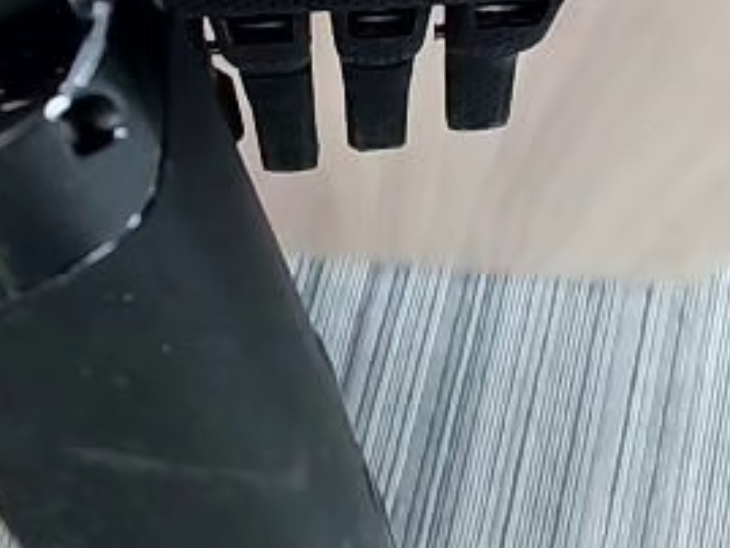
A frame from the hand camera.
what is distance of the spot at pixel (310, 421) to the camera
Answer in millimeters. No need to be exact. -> 104 millimetres
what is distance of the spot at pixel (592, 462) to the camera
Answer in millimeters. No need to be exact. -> 594 millimetres
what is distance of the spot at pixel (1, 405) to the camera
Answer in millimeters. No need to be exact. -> 80 millimetres
